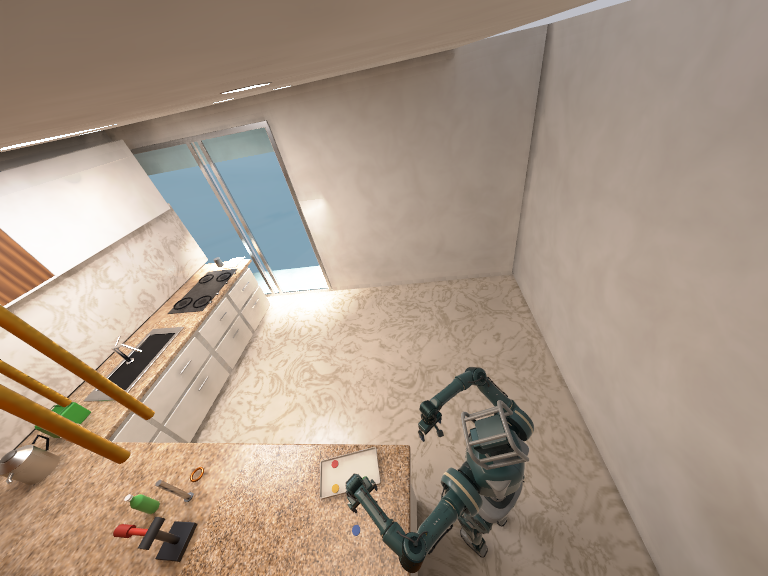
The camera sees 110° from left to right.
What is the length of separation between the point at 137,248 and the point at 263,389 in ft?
7.478

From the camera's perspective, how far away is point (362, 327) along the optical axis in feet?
12.578

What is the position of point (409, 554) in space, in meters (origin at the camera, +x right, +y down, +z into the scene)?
(0.086, 0.897, 0.911)

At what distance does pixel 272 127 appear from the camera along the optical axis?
310.3 centimetres

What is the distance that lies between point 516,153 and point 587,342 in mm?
2159

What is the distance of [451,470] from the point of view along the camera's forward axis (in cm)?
118.6

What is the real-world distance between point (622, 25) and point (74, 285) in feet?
15.814

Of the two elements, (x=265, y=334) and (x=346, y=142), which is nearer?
(x=346, y=142)

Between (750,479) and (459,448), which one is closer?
(750,479)

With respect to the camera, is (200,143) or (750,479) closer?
(750,479)

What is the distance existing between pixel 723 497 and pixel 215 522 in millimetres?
2610

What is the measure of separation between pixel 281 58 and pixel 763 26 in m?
1.733

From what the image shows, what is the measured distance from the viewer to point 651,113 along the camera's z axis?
4.795ft

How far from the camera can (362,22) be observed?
0.245m

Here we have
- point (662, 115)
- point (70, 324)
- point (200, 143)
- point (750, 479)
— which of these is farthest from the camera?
point (200, 143)

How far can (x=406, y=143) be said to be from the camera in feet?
10.188

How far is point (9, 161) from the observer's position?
2481mm

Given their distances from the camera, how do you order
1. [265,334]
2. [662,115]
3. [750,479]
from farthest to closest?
[265,334] > [662,115] > [750,479]

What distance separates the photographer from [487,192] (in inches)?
133.37

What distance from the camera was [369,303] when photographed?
420.6 cm

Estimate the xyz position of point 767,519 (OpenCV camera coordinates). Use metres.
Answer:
(1.551, 0.936, 1.095)

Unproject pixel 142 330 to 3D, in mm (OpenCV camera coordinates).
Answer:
(-2829, 498, 3171)

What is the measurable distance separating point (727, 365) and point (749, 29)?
1328 mm
